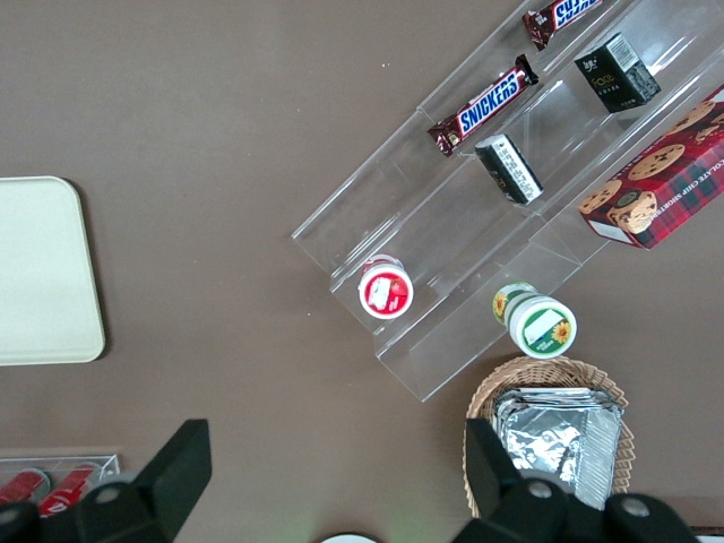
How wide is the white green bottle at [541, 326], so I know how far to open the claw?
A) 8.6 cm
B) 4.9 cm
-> B
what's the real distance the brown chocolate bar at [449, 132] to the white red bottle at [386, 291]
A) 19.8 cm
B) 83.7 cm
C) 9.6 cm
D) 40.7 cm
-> A
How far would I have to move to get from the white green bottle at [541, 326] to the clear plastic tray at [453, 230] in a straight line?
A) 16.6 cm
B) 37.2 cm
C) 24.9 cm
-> C
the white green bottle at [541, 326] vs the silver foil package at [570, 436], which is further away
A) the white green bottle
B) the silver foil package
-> B
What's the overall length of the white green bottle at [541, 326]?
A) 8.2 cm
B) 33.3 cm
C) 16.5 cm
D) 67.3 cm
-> A
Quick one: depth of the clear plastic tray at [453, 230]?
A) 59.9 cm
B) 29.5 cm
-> A
